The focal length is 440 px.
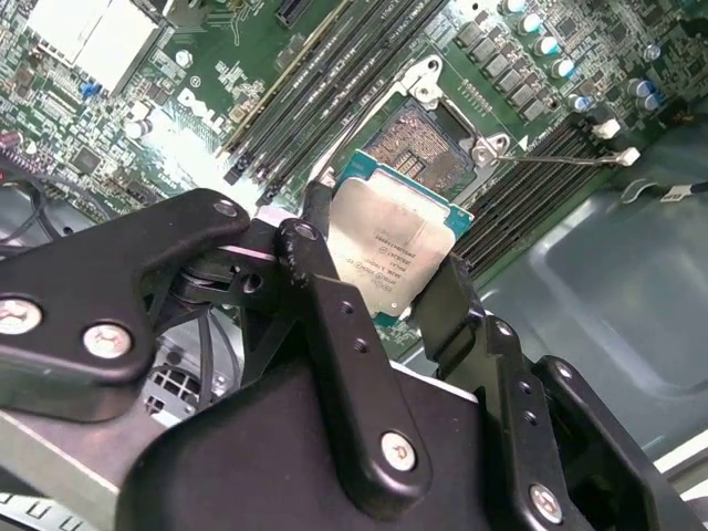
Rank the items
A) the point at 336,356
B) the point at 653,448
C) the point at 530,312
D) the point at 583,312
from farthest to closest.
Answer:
the point at 530,312 > the point at 583,312 > the point at 653,448 > the point at 336,356

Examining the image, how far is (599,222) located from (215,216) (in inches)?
8.95

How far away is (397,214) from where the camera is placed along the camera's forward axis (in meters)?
0.138

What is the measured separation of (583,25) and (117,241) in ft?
0.793

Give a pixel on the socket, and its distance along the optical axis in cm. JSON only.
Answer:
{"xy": [426, 149], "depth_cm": 24.0}

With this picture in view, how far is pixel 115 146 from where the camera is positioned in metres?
0.236

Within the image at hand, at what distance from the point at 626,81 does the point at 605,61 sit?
0.056ft

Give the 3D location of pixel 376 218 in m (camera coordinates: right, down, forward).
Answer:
(0.008, -0.014, 0.139)

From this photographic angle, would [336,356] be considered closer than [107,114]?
Yes

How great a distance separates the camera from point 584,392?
0.107 meters

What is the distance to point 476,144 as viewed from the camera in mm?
239

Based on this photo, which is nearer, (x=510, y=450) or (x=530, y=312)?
(x=510, y=450)

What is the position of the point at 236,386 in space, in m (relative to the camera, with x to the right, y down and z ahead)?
(-0.087, 0.092, 0.325)

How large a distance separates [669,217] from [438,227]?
145 mm

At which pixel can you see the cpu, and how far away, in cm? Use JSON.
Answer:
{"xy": [393, 245], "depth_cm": 14.3}

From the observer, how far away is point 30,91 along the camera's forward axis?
22.2cm

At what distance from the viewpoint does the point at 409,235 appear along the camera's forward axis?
0.142 meters

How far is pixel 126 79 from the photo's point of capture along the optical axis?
0.717 ft

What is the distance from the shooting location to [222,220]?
0.325 feet
